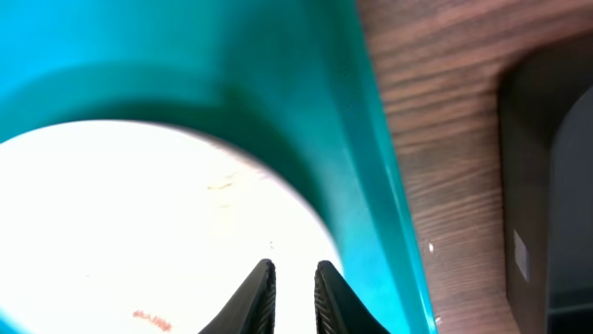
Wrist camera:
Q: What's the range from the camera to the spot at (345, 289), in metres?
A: Close to 0.072 metres.
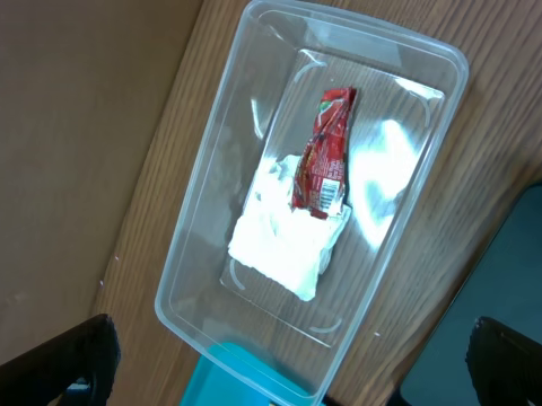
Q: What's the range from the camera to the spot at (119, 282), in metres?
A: Close to 0.536 metres.
